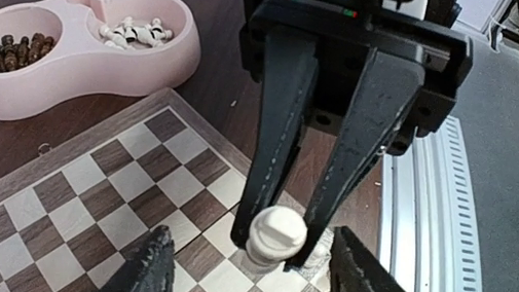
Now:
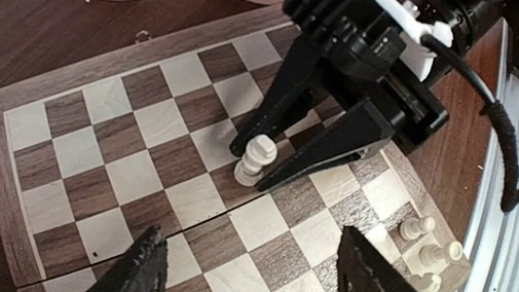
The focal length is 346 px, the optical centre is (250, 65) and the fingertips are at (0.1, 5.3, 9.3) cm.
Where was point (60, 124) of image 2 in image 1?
out of view
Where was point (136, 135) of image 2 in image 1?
[54, 233]
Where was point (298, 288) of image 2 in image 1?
out of view
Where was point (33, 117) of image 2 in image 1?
out of view
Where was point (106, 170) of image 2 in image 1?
[37, 266]
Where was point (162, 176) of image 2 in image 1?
[82, 262]
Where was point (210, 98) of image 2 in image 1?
[107, 189]
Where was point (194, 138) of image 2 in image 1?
[101, 225]
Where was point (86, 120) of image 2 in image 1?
[12, 229]
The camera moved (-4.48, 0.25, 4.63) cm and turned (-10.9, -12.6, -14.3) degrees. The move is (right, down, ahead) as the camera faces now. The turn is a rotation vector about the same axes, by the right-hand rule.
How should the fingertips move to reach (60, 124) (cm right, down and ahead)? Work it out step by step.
Match in image 1: out of view, so can't triangulate
Depth by eye ≈ 21.2 cm
Right of the camera ≈ -13.1 cm
Down from the camera ≈ 4.1 cm
Offset = (right, down, depth) - fingertips = (-13.1, 4.1, 21.2) - (0.1, 5.3, 9.3) = (-13.2, -1.2, 11.9) cm
Would closing now pinch that exact spot? no
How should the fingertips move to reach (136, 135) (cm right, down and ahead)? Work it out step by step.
Match in image 1: (54, 233)
Lens distortion: too large to triangulate
Depth by eye ≈ 22.0 cm
Right of the camera ≈ -7.6 cm
Down from the camera ≈ 4.7 cm
Offset = (right, down, depth) - fingertips = (-7.6, 4.7, 22.0) - (0.1, 5.3, 9.3) = (-7.7, -0.6, 12.7) cm
Would closing now pinch that exact spot? no
